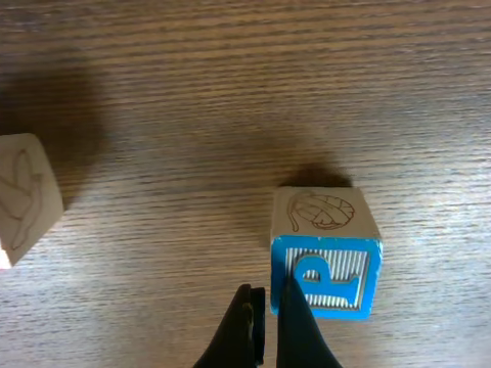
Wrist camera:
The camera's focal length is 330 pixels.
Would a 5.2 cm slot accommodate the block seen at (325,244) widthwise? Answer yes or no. Yes.
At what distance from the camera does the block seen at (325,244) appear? 9.3 cm.
